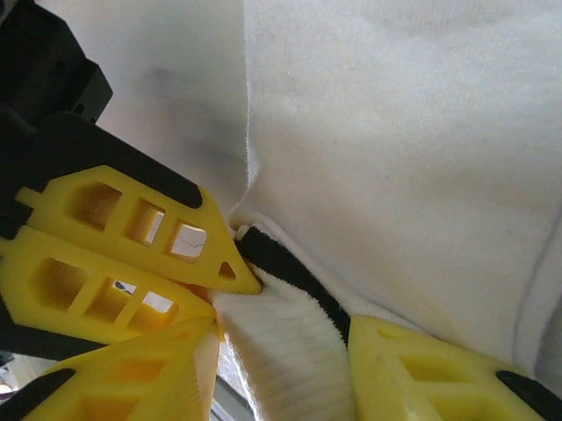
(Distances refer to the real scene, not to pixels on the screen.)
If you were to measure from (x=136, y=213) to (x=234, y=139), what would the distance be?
46 millimetres

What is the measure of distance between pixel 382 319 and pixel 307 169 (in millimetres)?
45

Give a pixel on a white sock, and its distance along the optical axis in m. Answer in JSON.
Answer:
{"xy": [294, 355], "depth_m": 0.088}

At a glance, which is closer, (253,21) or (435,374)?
(435,374)

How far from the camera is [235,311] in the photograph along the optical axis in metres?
0.09

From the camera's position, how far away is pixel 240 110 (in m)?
0.11

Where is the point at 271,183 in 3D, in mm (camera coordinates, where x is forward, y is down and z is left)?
(111, -9, 2)

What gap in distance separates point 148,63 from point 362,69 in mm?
98

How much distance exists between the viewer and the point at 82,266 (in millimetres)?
77

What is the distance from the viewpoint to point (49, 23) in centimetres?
9.5

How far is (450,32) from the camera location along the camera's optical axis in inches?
2.54

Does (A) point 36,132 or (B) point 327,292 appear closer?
(A) point 36,132

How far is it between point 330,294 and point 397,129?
50 mm

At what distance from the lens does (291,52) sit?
0.09 m

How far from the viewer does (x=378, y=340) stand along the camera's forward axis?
0.248ft

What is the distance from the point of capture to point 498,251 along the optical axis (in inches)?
2.80

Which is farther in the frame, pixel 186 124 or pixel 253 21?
pixel 186 124

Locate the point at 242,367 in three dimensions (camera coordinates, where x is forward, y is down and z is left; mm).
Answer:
(90, 41, 10)
